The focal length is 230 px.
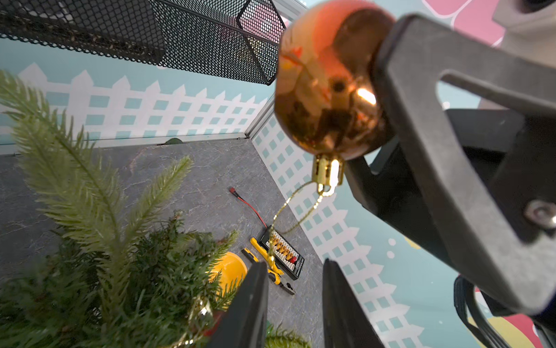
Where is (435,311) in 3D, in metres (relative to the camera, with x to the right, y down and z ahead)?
(0.440, 0.357, 0.631)

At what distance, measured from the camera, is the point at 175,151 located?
0.663m

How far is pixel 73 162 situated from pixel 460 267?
18.3cm

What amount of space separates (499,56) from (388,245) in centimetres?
70.8

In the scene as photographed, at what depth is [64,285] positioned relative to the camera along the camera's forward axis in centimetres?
11.9

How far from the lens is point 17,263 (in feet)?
1.199

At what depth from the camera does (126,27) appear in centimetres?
20.9

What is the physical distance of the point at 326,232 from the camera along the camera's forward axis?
0.783 m

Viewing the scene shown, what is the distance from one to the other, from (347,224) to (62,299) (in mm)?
703

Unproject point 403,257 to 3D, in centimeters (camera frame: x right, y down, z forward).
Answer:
(36.4, 22.4, 65.2)

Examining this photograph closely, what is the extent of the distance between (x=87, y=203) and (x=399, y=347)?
2.961 ft

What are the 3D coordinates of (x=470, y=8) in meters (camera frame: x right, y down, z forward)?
(0.413, -0.332, 0.460)

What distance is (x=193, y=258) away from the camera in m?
0.131

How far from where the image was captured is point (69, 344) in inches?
4.77

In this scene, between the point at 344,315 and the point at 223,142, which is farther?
the point at 223,142

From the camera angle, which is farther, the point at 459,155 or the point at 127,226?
the point at 127,226

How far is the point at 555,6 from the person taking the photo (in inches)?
3.66

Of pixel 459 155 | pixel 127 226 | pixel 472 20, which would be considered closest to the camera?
pixel 459 155

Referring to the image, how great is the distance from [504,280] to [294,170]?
756 mm

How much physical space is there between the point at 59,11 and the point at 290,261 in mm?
638

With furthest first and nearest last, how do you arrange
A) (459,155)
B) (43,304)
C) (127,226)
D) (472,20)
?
1. (472,20)
2. (127,226)
3. (43,304)
4. (459,155)

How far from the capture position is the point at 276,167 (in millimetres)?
861

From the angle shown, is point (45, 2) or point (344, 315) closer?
point (344, 315)
